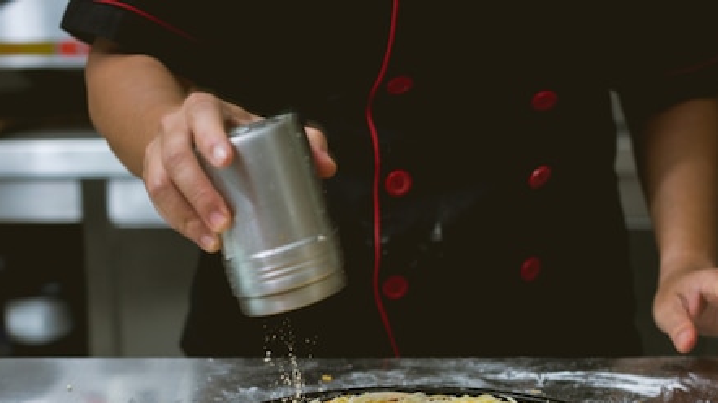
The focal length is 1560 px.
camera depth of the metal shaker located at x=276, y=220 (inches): 38.5
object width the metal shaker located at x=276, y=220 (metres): 0.068
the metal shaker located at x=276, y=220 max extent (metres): 0.120
